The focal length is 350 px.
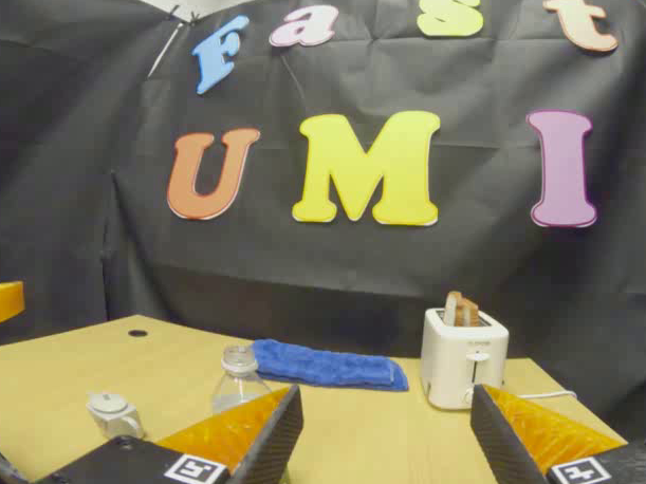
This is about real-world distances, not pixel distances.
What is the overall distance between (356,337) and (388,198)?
1.268 ft

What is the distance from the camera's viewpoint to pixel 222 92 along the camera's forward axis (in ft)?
3.406

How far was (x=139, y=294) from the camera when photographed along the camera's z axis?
1.096 meters

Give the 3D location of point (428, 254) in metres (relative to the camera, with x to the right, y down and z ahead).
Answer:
(0.232, 0.031, 0.720)

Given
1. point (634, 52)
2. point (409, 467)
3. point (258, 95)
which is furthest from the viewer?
point (258, 95)

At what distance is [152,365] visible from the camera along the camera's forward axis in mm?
638

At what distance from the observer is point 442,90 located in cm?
74.5

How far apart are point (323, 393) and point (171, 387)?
0.294 metres

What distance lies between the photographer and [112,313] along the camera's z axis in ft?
3.762

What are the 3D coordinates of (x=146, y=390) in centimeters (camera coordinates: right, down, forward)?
(-34.6, 30.3, 51.2)

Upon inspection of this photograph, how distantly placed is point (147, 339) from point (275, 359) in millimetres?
405

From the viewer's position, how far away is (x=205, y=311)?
96.0 centimetres

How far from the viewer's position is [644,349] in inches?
17.84

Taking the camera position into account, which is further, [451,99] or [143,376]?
[451,99]

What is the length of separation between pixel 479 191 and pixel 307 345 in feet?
1.962

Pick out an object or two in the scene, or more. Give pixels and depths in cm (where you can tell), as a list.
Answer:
- bottle (239,379): 26.6 cm
- teapot (113,414)

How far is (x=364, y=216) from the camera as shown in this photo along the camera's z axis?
789 mm

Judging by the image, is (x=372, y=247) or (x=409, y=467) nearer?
(x=409, y=467)
